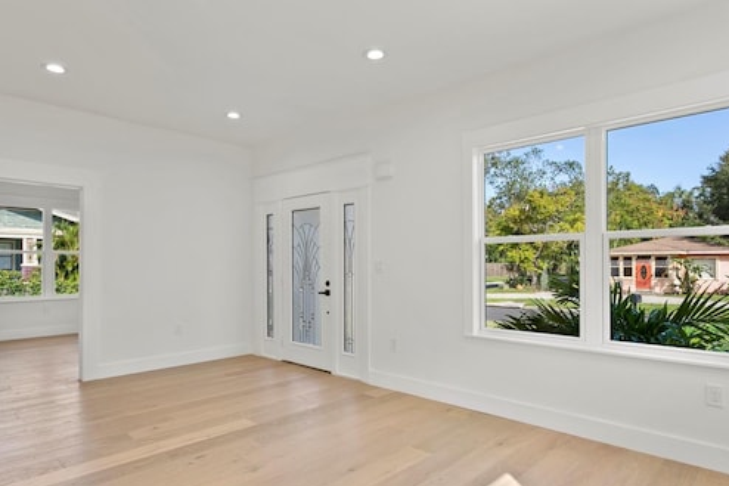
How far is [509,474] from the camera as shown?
2.65m

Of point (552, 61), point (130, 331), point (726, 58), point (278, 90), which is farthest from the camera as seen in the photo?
point (130, 331)

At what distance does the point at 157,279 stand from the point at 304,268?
173 centimetres

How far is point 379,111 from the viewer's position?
15.6 feet

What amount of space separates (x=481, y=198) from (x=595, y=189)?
936 mm

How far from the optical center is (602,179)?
3345 millimetres

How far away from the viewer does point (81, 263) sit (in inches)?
193

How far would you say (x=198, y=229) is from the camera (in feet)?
19.4

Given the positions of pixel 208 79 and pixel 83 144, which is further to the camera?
pixel 83 144

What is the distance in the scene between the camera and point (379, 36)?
10.9ft

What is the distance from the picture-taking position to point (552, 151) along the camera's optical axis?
12.0 feet

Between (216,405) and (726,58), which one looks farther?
(216,405)

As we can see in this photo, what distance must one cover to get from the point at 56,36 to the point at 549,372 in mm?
4252

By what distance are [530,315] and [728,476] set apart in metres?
1.55

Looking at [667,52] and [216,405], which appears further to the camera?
[216,405]

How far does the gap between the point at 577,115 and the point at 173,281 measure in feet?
15.3

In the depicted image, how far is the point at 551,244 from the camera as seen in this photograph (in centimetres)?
362

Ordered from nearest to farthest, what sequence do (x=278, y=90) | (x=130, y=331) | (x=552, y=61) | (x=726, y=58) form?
1. (x=726, y=58)
2. (x=552, y=61)
3. (x=278, y=90)
4. (x=130, y=331)

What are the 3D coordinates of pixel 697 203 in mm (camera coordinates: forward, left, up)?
(2974, -2113, 248)

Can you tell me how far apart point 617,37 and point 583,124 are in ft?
1.94

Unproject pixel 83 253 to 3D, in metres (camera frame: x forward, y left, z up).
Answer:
(4.94, 2.96, -0.12)

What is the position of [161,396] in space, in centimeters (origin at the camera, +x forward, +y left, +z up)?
(428, 188, -143)

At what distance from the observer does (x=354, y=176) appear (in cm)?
498
